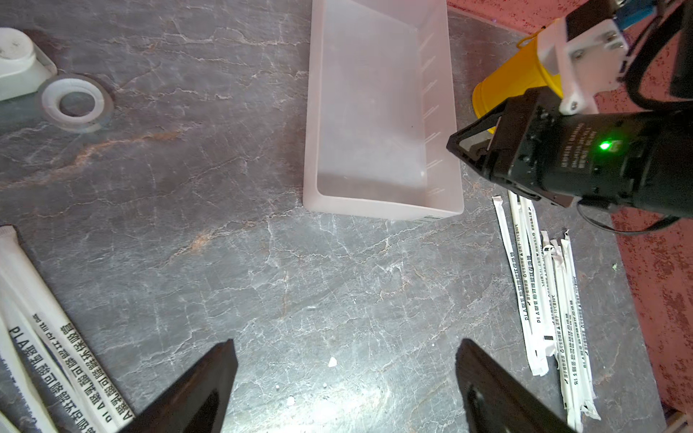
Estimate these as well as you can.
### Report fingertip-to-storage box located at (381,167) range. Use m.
0.243 m

